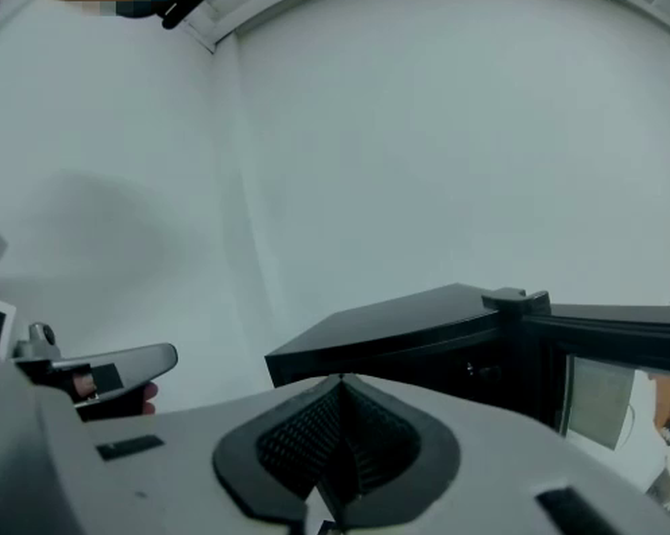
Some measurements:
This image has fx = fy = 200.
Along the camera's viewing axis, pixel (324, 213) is 62.1 centimetres out.
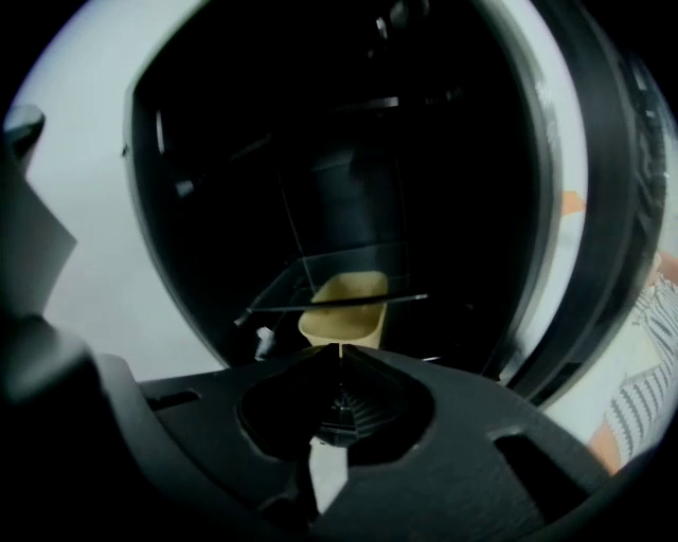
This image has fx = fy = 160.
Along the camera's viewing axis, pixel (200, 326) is 16.0 centimetres out.
